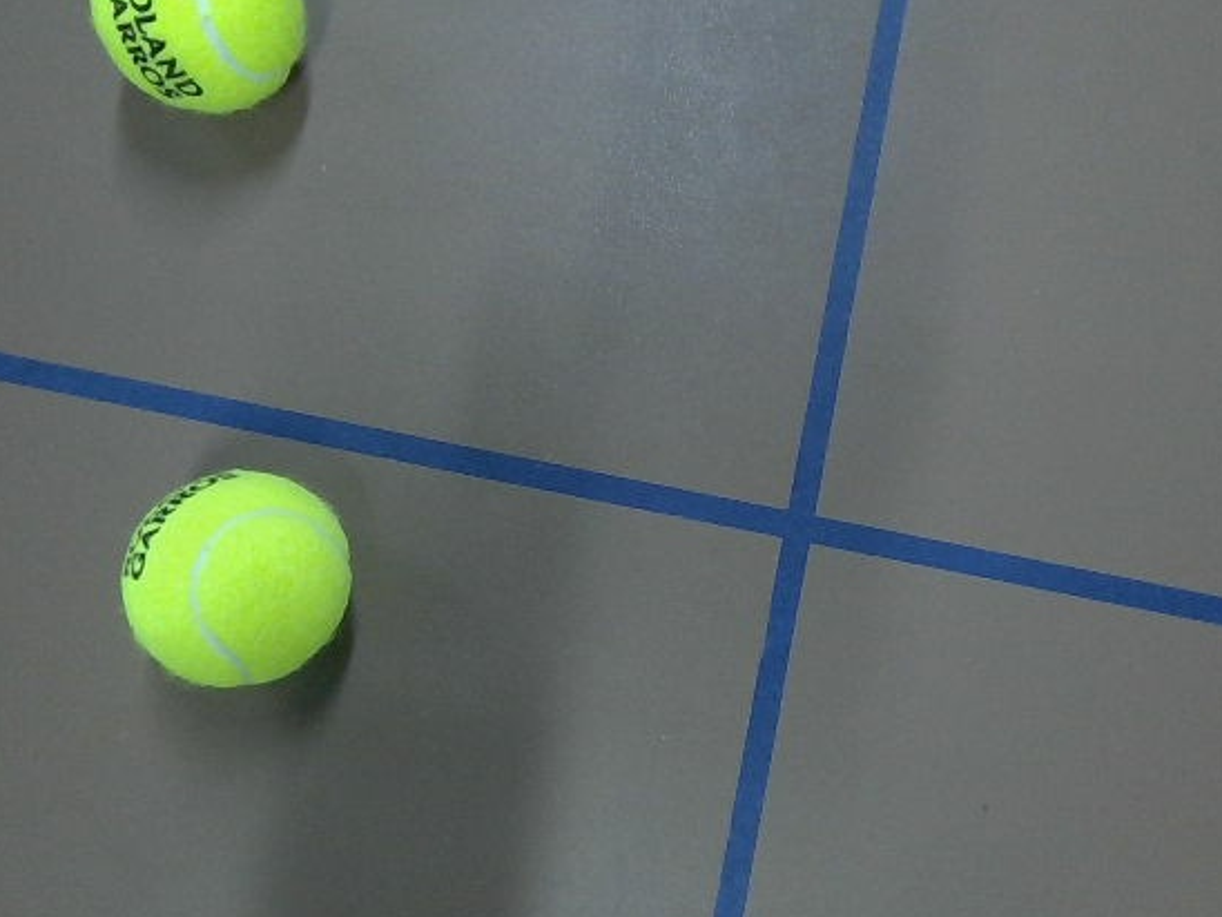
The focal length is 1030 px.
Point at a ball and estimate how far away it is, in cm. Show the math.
Location: (239, 565)
Edge pixels: (219, 474), (254, 683)
Size in pixels = sqrt((254 - 219)**2 + (683 - 474)**2) = 212 px
Actual size ~ 6.5 cm
Distance from the camera = focal length * actual size / size in pixels = 1030 * 6.5 / 212 = 31.6 cm
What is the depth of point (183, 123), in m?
0.385
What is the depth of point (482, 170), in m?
0.386
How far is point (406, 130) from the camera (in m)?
0.387
